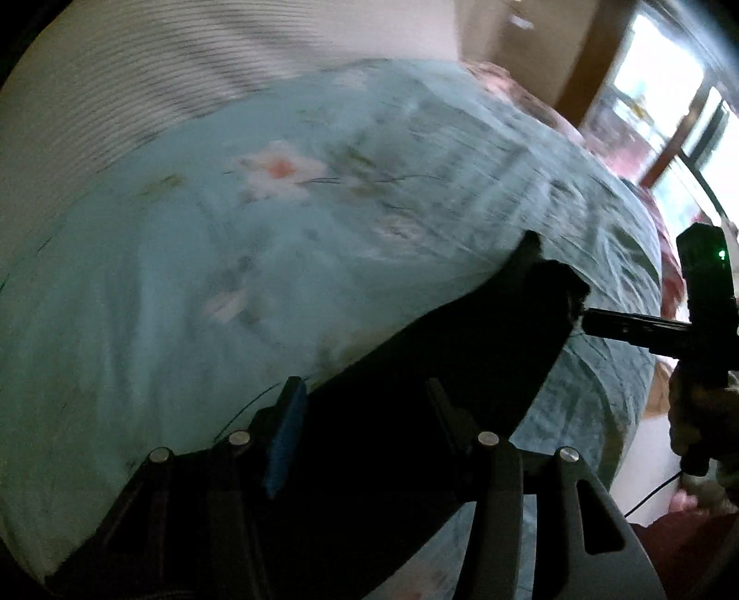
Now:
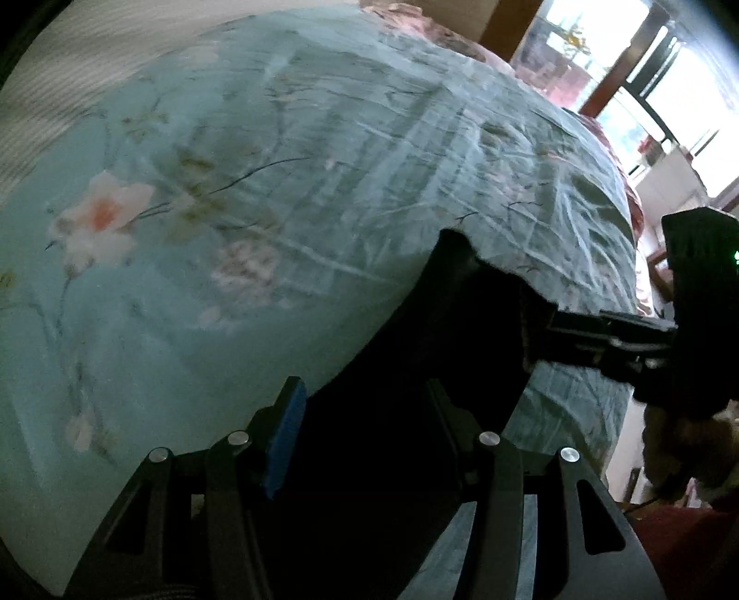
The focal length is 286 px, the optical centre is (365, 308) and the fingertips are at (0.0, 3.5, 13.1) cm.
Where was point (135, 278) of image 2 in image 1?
[311, 216]
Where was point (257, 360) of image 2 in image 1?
[404, 284]
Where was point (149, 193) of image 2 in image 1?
[323, 167]
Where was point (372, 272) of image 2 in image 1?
[479, 253]
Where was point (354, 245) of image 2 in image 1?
[468, 236]
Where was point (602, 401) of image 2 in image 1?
[623, 383]
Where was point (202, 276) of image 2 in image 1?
[367, 228]
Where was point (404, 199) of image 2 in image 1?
[498, 217]
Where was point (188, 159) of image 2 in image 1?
[354, 155]
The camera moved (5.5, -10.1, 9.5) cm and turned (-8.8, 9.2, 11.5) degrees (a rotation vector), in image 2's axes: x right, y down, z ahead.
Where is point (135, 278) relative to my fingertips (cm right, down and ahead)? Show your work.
In image 1: (311, 216)
Lens distortion: significant, but it mostly cancels in the depth
Corrected for the turn = (311, 216) rotated by (8.8, -9.2, -11.5) degrees = (232, 178)
Disparity in y = 178 - 278 = -100 px
Pixels from centre = 178 - 308 = -130 px
Depth = (focal length · move down - pixels from centre · move ahead) / disparity = (286 · (-10.1) - (-130) · 9.5) / (-100) = (-2888.6 - (-1235)) / (-100) = -1653.6 / (-100) = 16.5 cm
Right of the camera ≈ -17.6 cm
Down from the camera ≈ -2.3 cm
From the fingertips = (right, down, depth) - fingertips = (-17.6, -2.3, 16.5) - (0.0, 3.5, 13.1) = (-17.6, -5.8, 3.4) cm
Between the fingers? no
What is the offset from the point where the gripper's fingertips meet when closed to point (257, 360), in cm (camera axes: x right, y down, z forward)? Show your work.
In image 1: (404, 284)
Lens distortion: small
Corrected for the turn = (404, 284) rotated by (8.8, -9.2, -11.5) degrees = (348, 237)
Disparity in y = 237 - 360 = -123 px
Pixels from centre = 237 - 308 = -71 px
Depth = (focal length · move down - pixels from centre · move ahead) / disparity = (286 · (-10.1) - (-71) · 9.5) / (-123) = (-2888.6 - (-674.5)) / (-123) = -2214.1 / (-123) = 18.0 cm
Right of the camera ≈ -7.2 cm
Down from the camera ≈ 3.5 cm
From the fingertips = (right, down, depth) - fingertips = (-7.2, 3.5, 18.0) - (0.0, 3.5, 13.1) = (-7.2, 0.0, 4.9) cm
Between the fingers? no
